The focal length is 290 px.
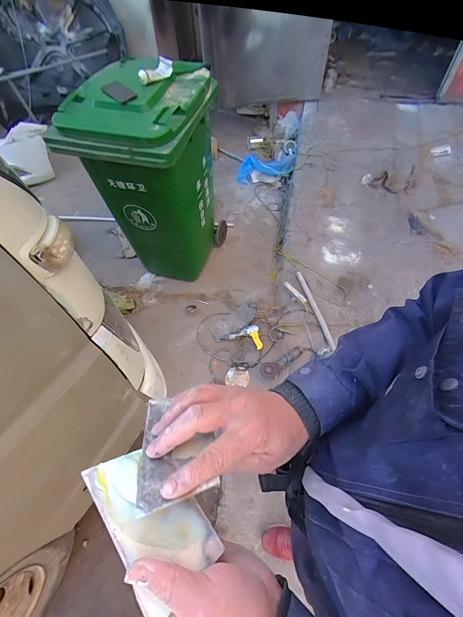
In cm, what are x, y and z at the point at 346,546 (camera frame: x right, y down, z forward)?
(9.8, 20.4, 24.6)

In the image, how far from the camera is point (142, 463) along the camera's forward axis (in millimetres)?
280

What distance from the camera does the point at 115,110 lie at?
1122 mm

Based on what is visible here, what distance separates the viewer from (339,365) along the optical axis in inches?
13.60

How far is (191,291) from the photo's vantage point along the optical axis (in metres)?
1.895

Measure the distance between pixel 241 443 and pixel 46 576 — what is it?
50.77 inches

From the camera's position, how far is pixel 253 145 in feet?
8.384

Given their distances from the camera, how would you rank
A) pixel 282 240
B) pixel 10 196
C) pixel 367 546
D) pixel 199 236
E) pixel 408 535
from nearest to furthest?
pixel 408 535 → pixel 367 546 → pixel 10 196 → pixel 199 236 → pixel 282 240

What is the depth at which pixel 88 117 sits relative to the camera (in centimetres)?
113.5

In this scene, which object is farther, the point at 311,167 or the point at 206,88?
the point at 311,167

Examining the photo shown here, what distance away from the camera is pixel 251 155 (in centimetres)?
252.2

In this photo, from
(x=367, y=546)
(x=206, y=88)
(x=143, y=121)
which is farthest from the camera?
(x=206, y=88)

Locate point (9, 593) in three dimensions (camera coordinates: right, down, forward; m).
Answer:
(-0.667, 0.856, 0.865)

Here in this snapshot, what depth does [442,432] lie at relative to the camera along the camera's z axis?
0.648 feet

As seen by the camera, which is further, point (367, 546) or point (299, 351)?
point (299, 351)

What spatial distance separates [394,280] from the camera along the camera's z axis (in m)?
1.699

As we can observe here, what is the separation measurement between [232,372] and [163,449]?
1317 mm

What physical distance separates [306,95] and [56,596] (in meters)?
3.287

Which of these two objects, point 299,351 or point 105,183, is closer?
point 105,183

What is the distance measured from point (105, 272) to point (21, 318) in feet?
5.495

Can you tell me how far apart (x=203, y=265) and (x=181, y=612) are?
5.937ft

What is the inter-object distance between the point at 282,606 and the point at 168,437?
0.176 m

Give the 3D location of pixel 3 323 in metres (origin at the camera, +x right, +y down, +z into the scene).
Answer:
(-0.378, 0.025, 0.478)
